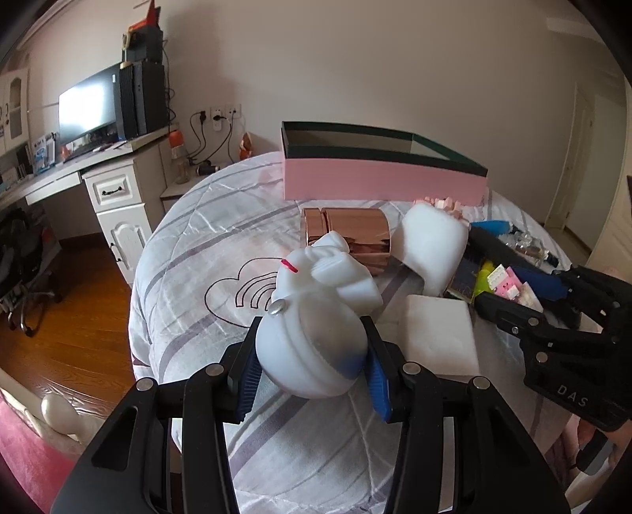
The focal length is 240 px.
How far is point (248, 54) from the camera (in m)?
0.899
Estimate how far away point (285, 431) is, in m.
0.083
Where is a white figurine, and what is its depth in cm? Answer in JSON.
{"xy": [310, 334], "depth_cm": 8.0}
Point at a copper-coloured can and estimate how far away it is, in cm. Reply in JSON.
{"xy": [365, 231], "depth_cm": 14.0}
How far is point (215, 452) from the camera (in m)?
0.041
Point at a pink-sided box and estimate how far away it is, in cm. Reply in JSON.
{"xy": [330, 161], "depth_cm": 23.4}
